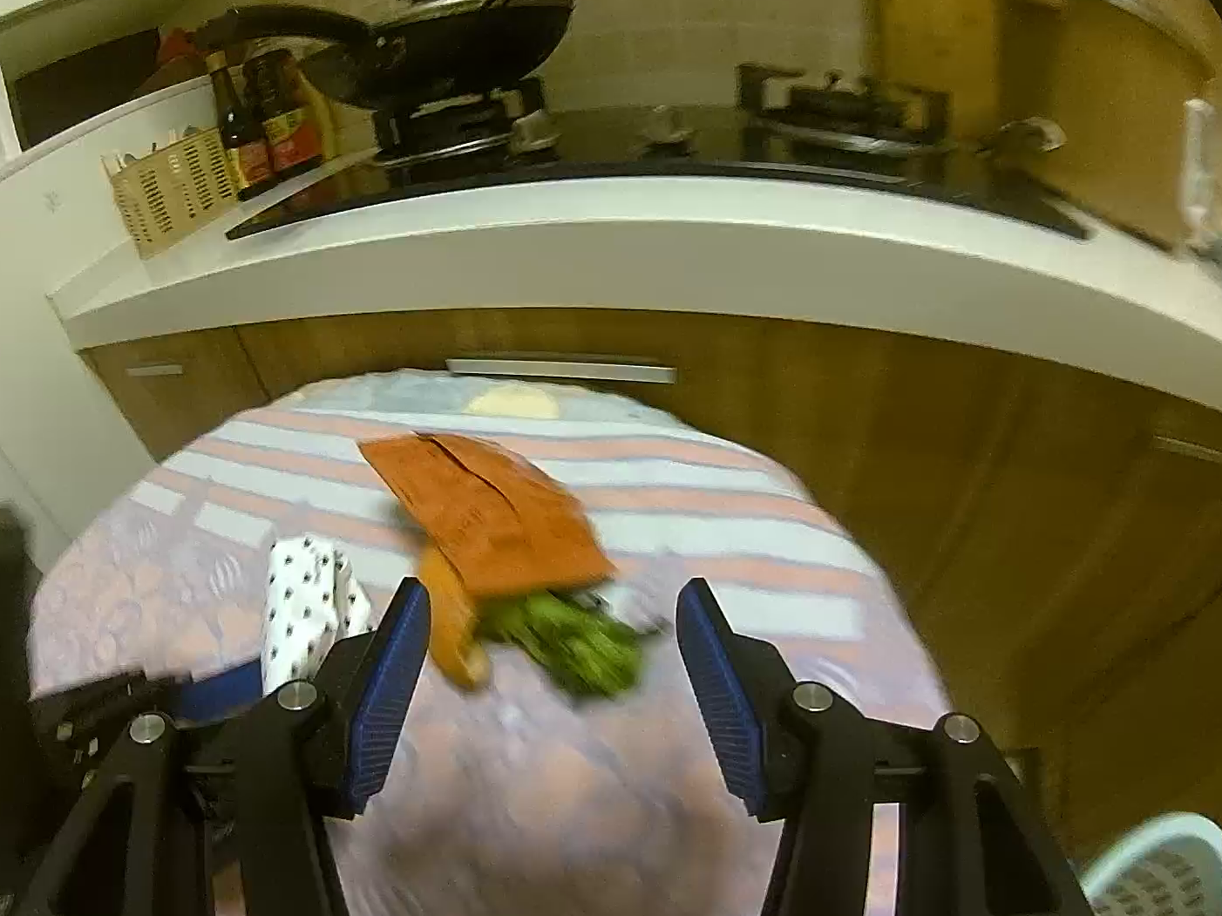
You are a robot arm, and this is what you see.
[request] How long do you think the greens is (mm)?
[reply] 59
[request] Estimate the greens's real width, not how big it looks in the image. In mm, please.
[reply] 27
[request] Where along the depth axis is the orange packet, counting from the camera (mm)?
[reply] 189
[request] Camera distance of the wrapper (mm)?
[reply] 179
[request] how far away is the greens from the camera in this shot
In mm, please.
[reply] 180
